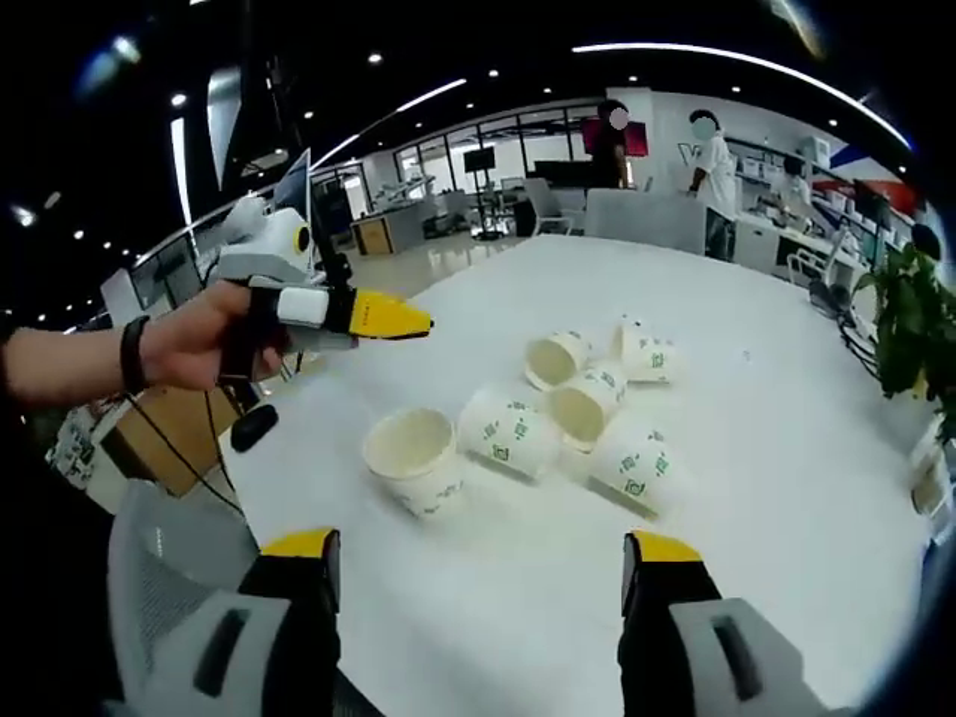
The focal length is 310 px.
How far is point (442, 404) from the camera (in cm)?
39.1
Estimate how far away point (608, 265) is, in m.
0.722
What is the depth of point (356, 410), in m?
0.412
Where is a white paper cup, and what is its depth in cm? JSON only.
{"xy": [502, 429], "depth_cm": 27.1}
